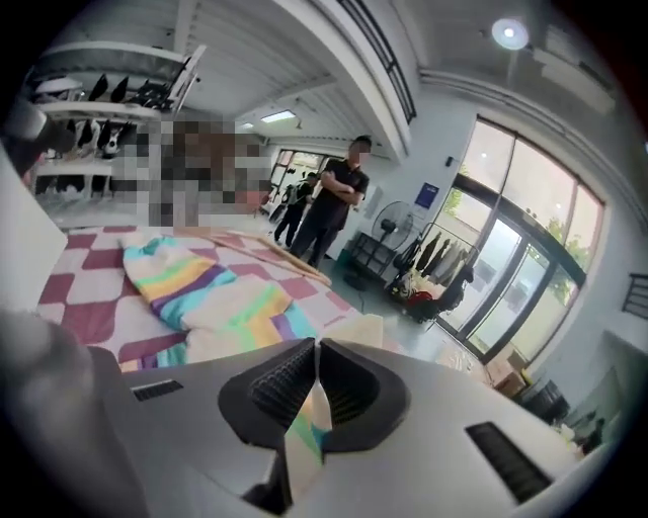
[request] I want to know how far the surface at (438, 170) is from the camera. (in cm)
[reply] Approximately 212.4 cm.
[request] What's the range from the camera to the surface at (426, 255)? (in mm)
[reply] Around 2271 mm.
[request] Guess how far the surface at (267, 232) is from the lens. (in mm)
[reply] Looks like 3565 mm.
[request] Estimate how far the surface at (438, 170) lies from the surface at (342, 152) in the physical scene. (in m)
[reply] About 2.361 m.
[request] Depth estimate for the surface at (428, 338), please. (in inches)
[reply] About 73.6 in from the camera.
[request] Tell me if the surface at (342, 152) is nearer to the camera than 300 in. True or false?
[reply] true
